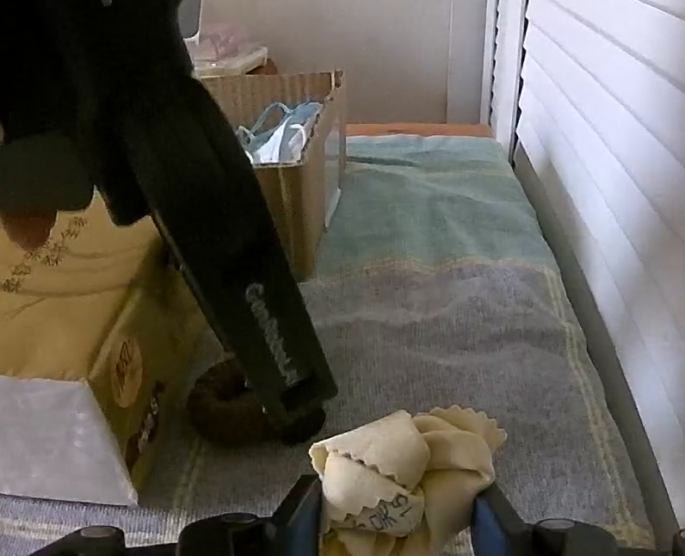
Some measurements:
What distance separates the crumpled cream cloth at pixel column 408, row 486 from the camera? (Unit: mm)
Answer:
Around 129mm.
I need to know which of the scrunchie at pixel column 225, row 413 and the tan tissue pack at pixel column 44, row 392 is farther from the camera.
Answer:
The scrunchie.
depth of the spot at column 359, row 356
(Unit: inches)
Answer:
Around 9.8in.
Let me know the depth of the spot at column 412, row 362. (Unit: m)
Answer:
Around 0.246m.
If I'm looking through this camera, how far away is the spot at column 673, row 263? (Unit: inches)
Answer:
Around 8.3in.
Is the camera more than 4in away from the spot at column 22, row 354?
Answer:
Yes.
